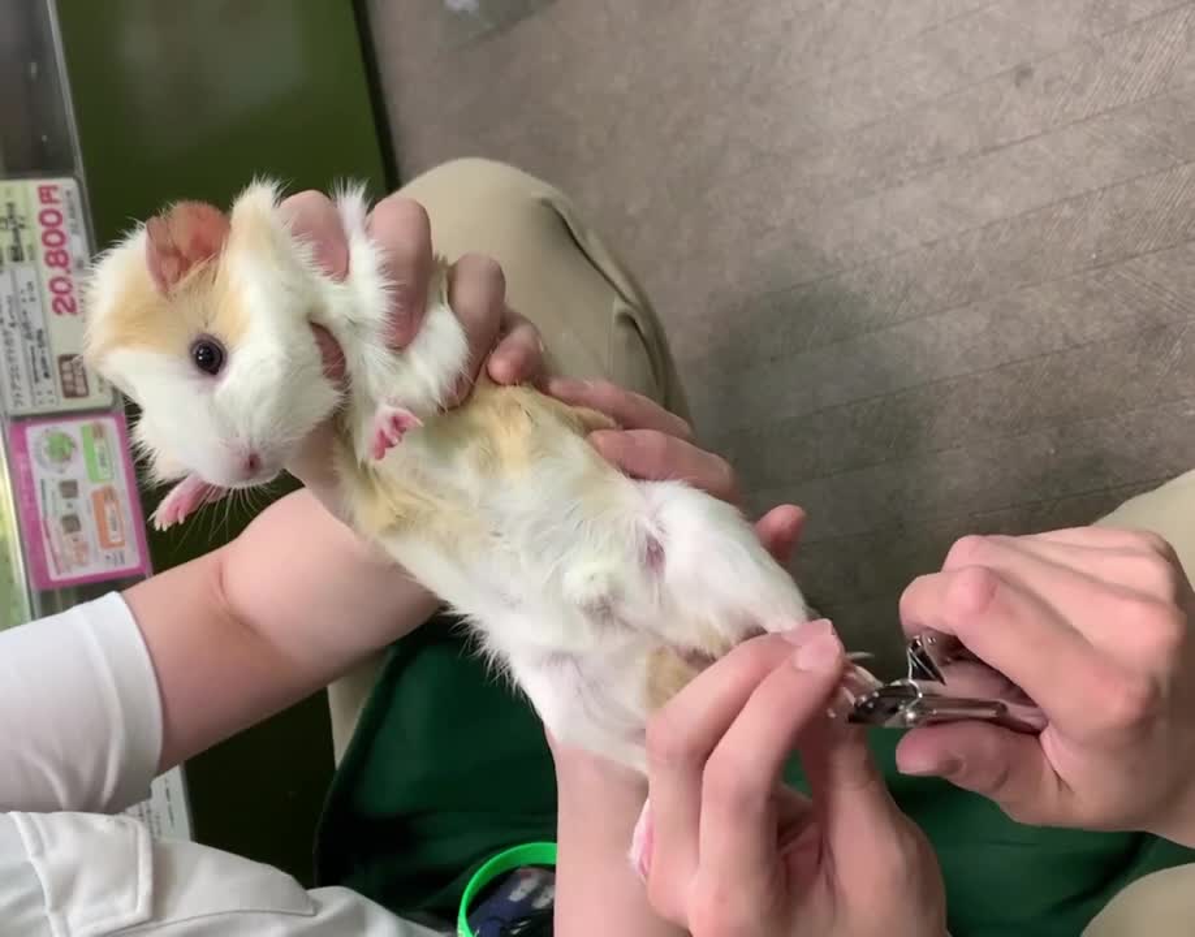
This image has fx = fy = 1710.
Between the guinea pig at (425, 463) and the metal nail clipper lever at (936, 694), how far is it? 171 mm
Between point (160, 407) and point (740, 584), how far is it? 187 mm
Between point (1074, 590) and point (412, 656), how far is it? 323 mm
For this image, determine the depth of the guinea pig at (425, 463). 523 mm
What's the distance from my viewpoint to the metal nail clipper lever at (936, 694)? 448 mm
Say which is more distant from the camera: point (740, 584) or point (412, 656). Point (412, 656)
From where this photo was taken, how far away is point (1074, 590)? 442 mm
